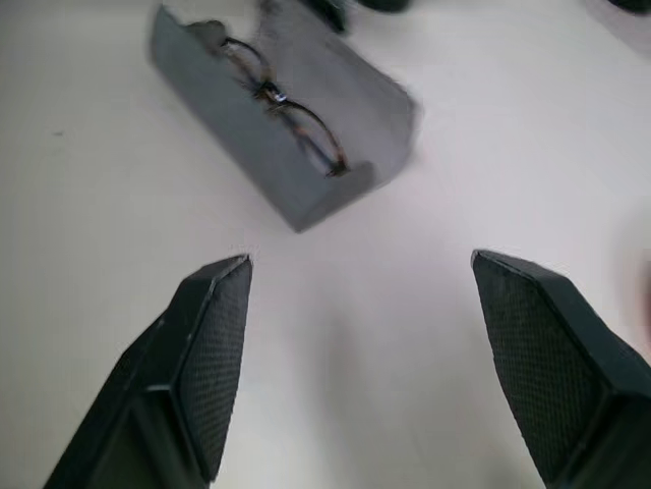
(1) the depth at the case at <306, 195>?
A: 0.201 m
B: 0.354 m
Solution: A
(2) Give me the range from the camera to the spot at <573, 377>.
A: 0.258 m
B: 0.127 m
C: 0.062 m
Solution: C
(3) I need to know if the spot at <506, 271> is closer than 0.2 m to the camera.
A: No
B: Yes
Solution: B
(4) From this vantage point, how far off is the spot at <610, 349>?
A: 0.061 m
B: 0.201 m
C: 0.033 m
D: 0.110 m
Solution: A
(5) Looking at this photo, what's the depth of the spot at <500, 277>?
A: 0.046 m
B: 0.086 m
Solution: B
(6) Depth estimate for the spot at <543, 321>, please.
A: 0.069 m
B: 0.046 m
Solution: A
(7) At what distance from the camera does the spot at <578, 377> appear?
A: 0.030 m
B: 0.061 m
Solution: B
